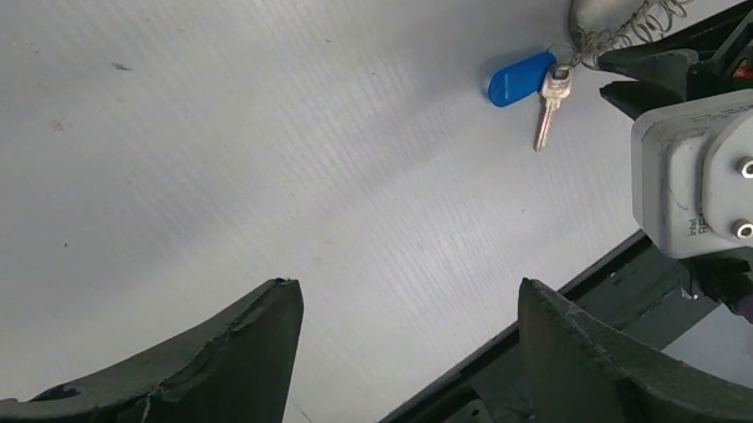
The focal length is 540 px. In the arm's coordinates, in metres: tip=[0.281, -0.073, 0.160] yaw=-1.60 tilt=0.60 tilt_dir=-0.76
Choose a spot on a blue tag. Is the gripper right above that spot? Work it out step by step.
Blue tag: at (517, 80)
Spot straight below the gripper: (289, 148)
Offset right in the picture ≈ 0.124 m
Offset up in the picture ≈ 0.027 m
Picture right, in the arm's axes = (cos(yaw), sin(yaw)) = (cos(-1.60), sin(-1.60)) = (-0.029, -1.000)
Picture up, in the arm's axes = (-sin(yaw), cos(yaw)) = (1.000, -0.029)
Move = offset right × picture right + offset up × picture up = 0.124 × (-0.029, -1.000) + 0.027 × (1.000, -0.029) = (0.023, -0.125) m
New position = tip + move = (0.281, -0.073) + (0.023, -0.125) = (0.304, -0.198) m
Length of the move = √(0.023² + (-0.125)²) = 0.127 m
Lined up (within 0.02 m)? 0.127 ≥ 0.02, so no
